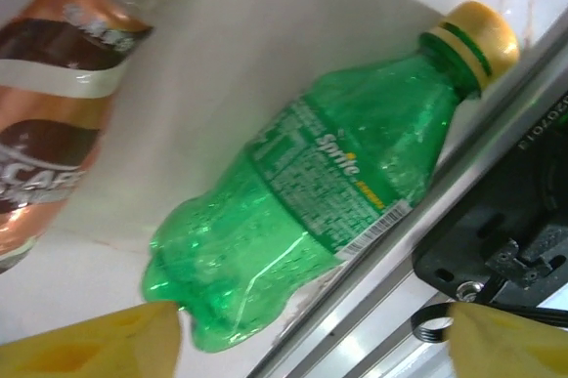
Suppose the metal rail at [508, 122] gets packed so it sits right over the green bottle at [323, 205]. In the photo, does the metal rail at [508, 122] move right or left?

Left

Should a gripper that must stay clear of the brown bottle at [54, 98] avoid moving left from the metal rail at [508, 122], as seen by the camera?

Yes

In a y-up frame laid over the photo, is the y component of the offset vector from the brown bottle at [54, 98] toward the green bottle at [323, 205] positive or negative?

Negative

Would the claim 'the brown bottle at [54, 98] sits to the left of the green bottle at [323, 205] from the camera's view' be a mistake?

No

